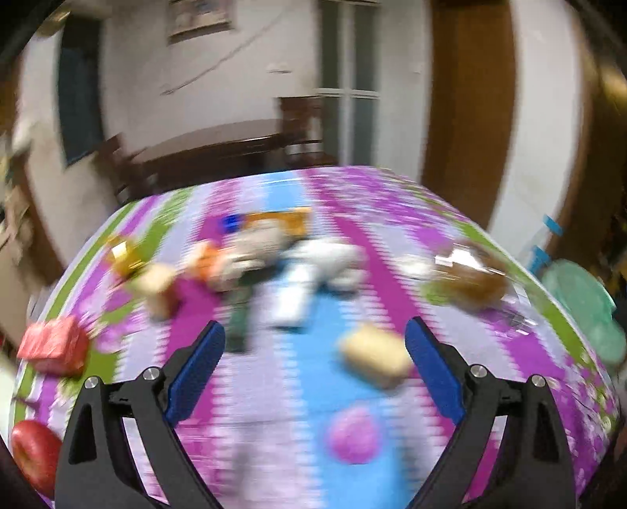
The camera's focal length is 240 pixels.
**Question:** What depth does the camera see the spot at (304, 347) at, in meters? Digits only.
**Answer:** 0.192

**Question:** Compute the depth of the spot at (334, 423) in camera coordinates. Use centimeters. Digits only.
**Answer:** 13.7

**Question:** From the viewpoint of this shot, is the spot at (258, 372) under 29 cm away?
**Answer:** yes

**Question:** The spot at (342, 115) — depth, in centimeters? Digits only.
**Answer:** 212.8

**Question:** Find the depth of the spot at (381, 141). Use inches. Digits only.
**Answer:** 90.7

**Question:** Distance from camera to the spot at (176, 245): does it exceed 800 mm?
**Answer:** no

